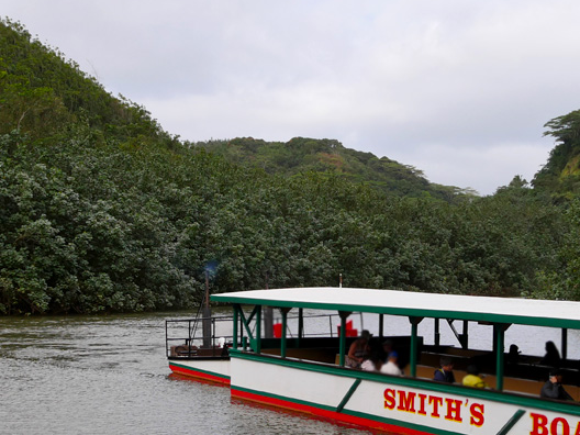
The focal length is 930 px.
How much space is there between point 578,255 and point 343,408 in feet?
109

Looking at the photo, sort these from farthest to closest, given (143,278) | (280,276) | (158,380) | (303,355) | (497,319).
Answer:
1. (280,276)
2. (143,278)
3. (158,380)
4. (303,355)
5. (497,319)

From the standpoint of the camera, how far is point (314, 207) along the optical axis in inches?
3130

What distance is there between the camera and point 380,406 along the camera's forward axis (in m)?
18.8

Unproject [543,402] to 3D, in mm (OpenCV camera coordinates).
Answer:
(4312, 3163, 15791)

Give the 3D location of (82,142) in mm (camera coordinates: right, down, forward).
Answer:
(-15823, -5670, 71451)

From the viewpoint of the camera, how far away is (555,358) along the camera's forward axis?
18.3 metres

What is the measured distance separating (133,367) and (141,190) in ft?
122

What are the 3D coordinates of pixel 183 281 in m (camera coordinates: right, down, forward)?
(-7.06, 4.31, 61.68)

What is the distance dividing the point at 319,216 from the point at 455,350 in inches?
2197

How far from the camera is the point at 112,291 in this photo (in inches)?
2218

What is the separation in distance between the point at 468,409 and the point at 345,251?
59.8 m

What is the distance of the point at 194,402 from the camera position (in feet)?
76.3

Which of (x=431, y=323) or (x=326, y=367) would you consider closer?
(x=326, y=367)

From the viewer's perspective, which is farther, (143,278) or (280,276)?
(280,276)

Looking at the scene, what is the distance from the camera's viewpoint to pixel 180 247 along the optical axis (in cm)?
6299

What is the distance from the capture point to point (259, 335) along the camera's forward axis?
23.2 meters

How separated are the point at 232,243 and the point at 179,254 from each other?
5437mm

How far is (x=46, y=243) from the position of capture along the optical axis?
52910 mm

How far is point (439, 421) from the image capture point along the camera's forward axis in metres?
17.5

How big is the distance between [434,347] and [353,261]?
54.7 metres

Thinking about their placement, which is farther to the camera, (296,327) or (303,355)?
(296,327)

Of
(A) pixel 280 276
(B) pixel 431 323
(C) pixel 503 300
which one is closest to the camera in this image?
(C) pixel 503 300
